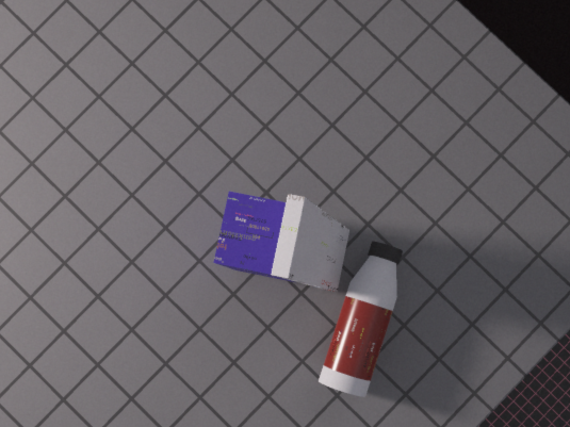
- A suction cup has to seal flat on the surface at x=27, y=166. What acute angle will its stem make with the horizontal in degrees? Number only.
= 90
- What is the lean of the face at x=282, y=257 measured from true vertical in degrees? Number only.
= 78
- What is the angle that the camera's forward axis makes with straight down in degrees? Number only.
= 8
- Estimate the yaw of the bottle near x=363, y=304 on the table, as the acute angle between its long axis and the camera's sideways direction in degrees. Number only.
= 72
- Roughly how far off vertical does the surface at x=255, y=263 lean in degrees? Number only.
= 90
